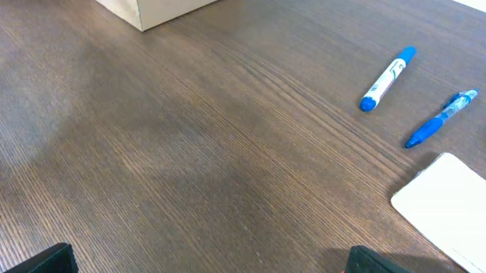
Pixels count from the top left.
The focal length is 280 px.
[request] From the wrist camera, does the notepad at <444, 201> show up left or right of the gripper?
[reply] I'd say right.
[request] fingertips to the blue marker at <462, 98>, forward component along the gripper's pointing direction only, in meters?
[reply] It's 0.23 m.
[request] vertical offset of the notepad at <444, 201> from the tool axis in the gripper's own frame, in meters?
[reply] You'd move 0.06 m down.
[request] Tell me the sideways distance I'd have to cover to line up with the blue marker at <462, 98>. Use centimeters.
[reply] Looks like 27 cm right.
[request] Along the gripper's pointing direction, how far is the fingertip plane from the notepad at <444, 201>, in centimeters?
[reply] Approx. 12 cm.
